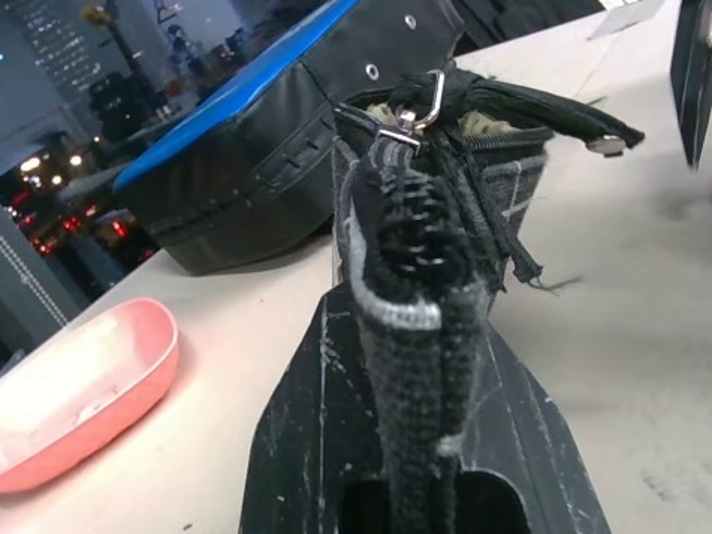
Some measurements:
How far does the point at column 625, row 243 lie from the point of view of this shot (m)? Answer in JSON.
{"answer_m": 0.284}
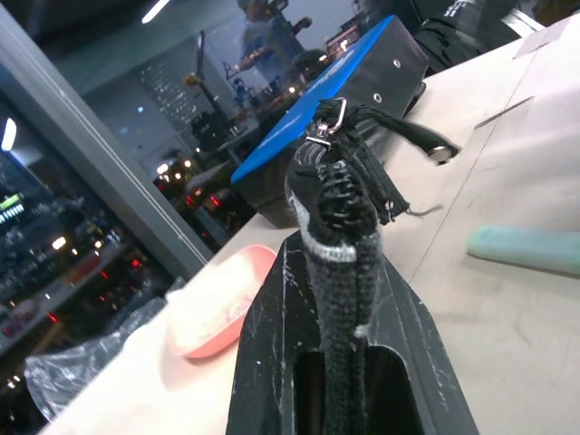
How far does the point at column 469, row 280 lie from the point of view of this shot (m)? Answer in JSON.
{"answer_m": 0.249}
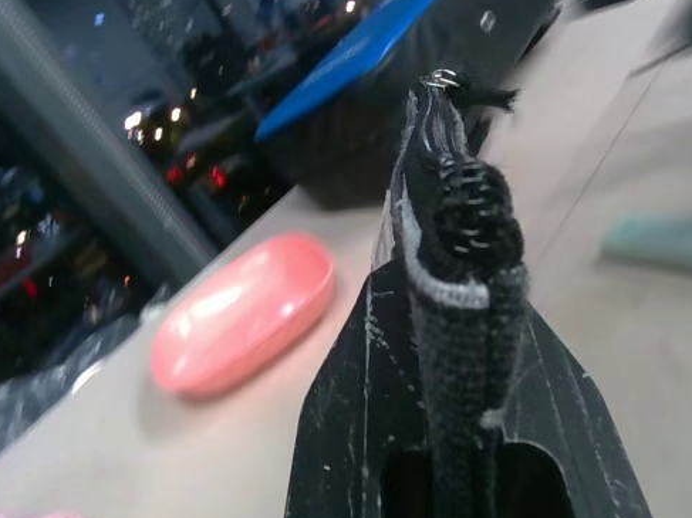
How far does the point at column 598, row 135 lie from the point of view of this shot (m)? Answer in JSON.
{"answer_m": 0.396}
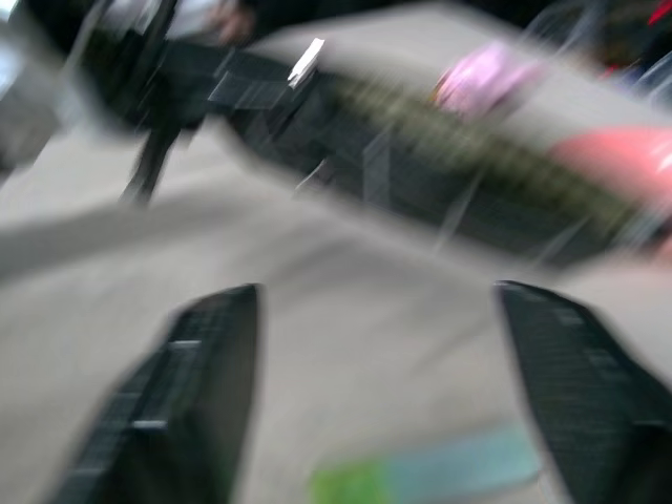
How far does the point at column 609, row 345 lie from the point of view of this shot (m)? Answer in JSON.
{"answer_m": 0.067}
